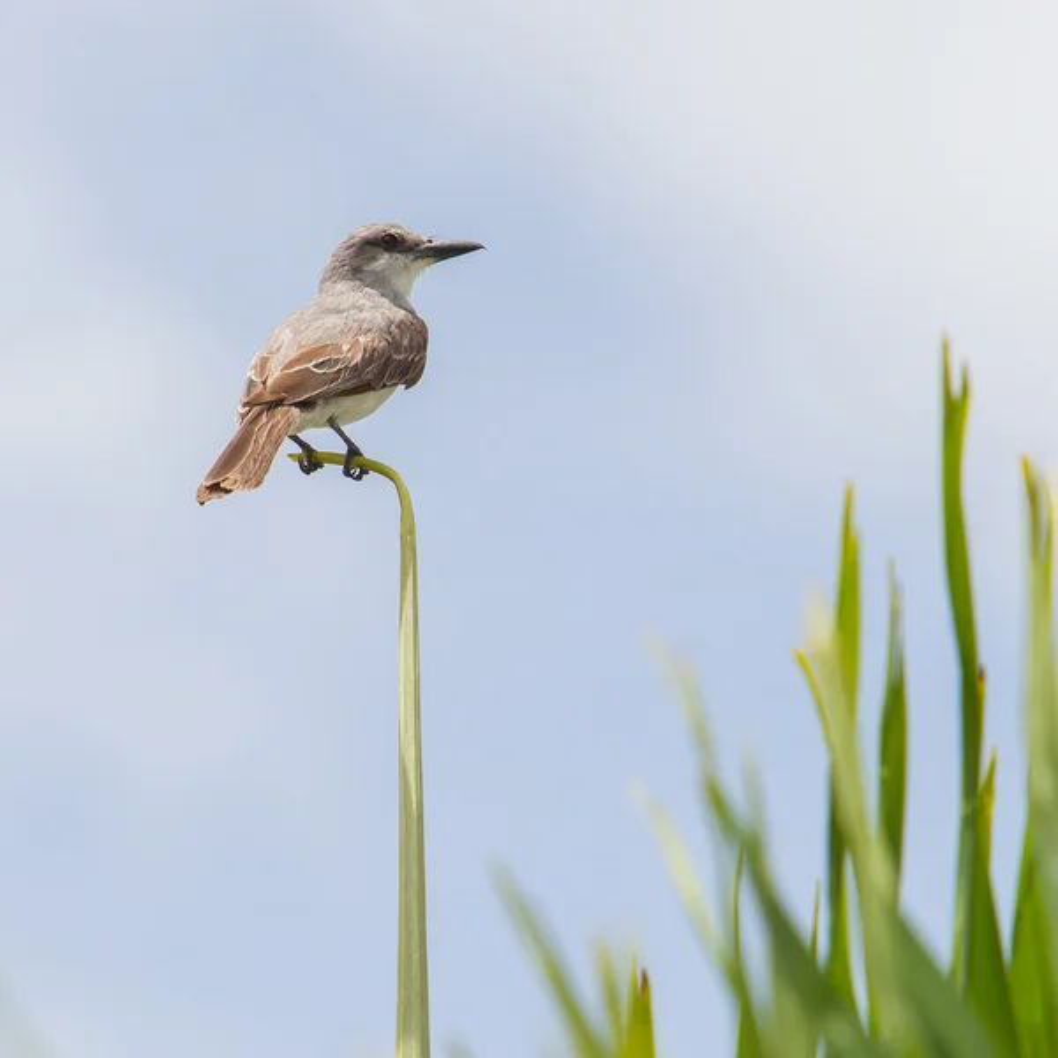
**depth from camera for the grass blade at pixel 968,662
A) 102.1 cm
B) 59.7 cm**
A

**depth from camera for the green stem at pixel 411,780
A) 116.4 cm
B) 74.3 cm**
A

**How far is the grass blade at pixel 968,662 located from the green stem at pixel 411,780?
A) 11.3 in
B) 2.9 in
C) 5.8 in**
A

